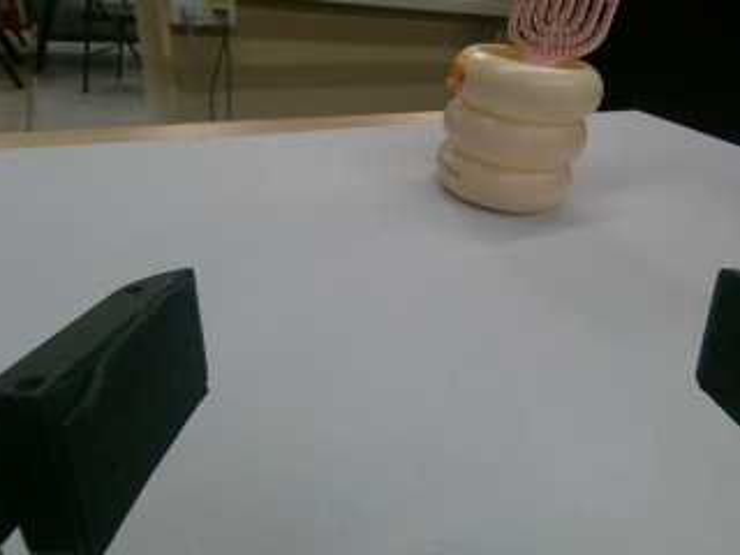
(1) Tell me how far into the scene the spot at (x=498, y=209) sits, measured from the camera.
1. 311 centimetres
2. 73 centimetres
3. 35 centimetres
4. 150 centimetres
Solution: 3
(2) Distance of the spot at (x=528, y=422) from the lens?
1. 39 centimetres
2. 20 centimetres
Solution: 2
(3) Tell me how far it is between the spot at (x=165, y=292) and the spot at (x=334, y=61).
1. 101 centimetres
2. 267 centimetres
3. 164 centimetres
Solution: 3
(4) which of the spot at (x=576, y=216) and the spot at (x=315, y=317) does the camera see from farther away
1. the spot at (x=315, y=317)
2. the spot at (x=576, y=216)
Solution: 2
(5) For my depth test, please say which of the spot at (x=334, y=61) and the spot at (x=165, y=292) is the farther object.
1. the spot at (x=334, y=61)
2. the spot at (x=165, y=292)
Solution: 1
